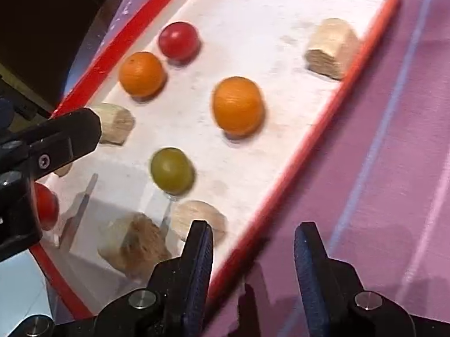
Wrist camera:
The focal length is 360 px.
**Question:** What does the orange at (237,103) measure across?
**Answer:** 1.2 inches.

**Question:** So how far away from us is the red-rimmed white tray in this picture?
**Answer:** 11.1 inches.

**Question:** Judging from the image, how far is the pale sugarcane chunk at (334,43) from the orange at (237,103)?
**Answer:** 2.7 inches.

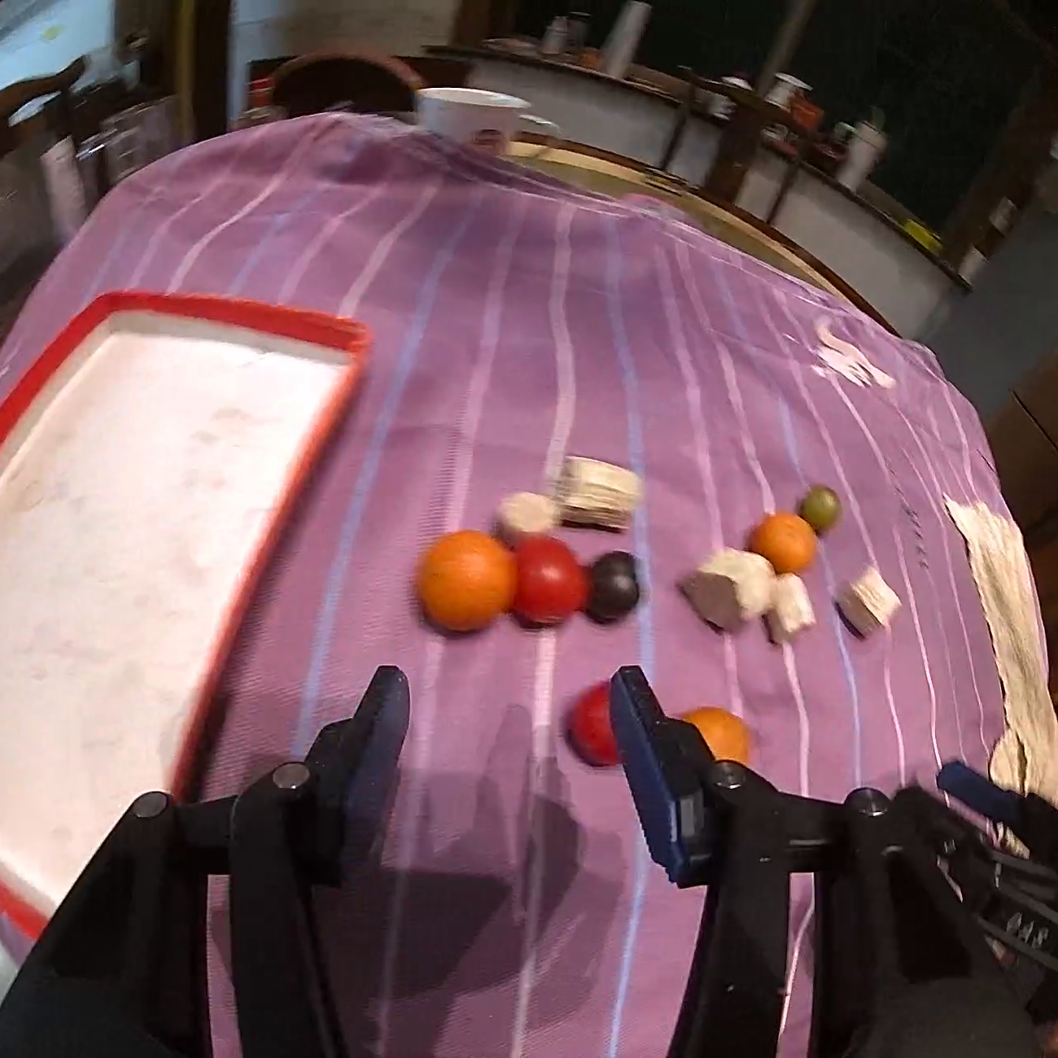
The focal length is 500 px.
**Question:** What does the small orange at (469,570) measure across?
**Answer:** 1.4 inches.

**Question:** So how far away from us is the small orange at (469,570) in this picture?
**Answer:** 6.6 inches.

**Question:** Judging from the image, how far is the red tomato at (550,574) from the red-rimmed white tray at (138,574)?
**Answer:** 6.7 inches.

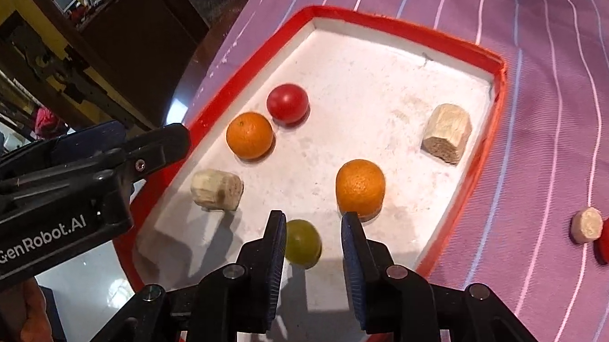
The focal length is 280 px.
**Question:** So how far away from us is the orange at (248,136) in this picture?
**Answer:** 7.8 inches.

**Question:** Judging from the image, how far is the pale chunk at (448,130) from the orange at (248,136)?
**Answer:** 5.4 inches.

